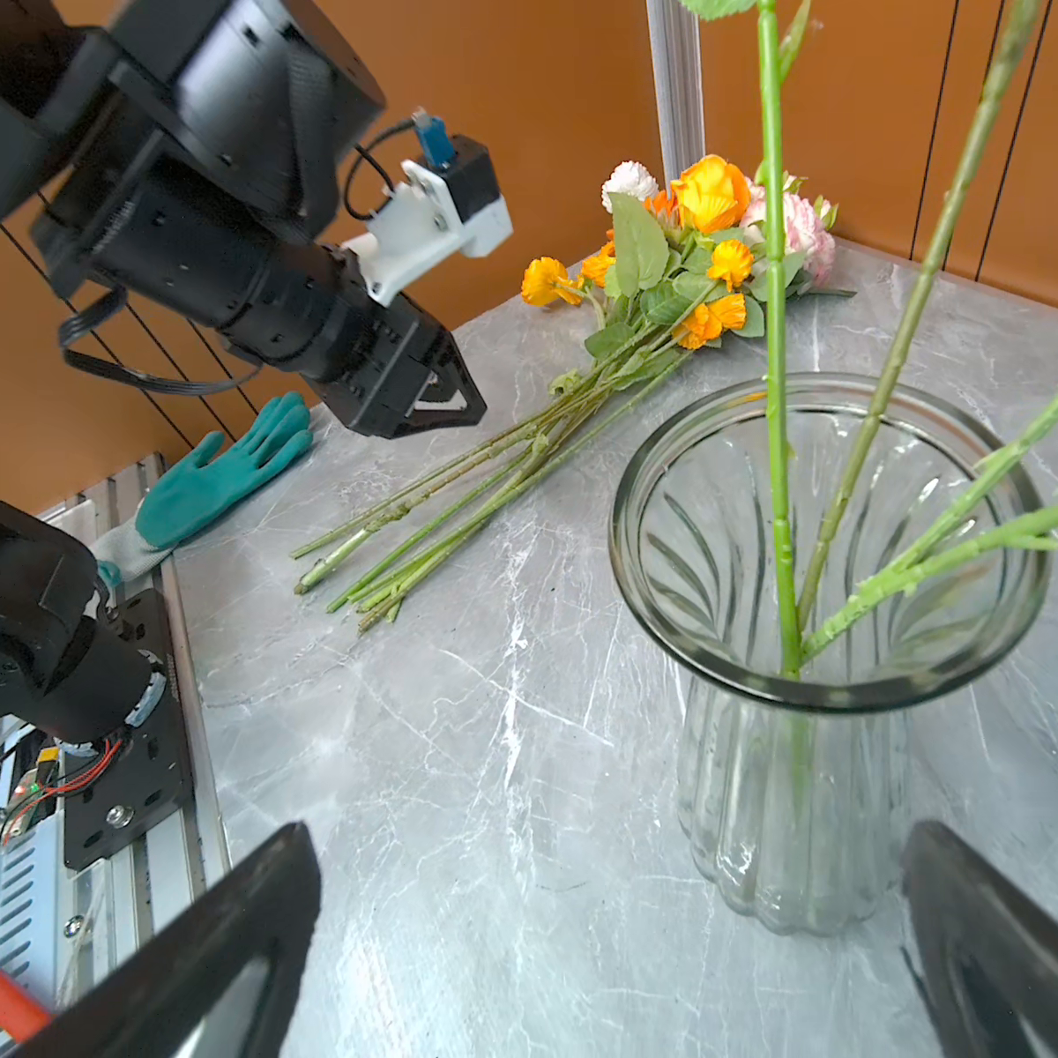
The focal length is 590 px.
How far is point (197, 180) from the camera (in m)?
0.23
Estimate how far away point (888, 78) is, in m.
0.56
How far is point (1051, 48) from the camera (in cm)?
45.9
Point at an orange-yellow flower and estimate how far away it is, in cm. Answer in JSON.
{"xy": [714, 192], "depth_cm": 52.2}
